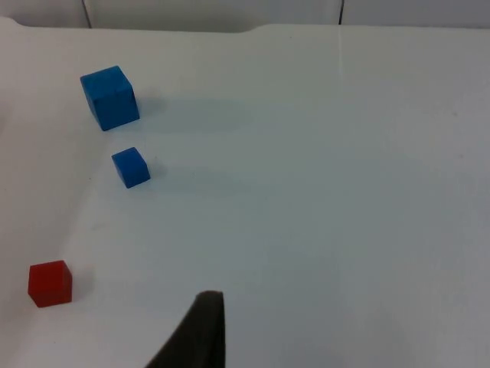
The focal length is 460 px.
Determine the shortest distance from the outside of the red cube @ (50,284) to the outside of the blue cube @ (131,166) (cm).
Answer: about 11.6 centimeters
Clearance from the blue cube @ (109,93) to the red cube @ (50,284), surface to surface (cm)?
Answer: about 20.0 centimeters
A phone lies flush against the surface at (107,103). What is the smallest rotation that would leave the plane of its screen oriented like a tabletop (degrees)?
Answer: about 84°
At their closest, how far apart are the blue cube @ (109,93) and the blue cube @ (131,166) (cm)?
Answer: about 7.0 centimeters
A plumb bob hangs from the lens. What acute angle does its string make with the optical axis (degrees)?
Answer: about 42°
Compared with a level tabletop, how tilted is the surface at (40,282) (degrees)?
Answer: about 2°
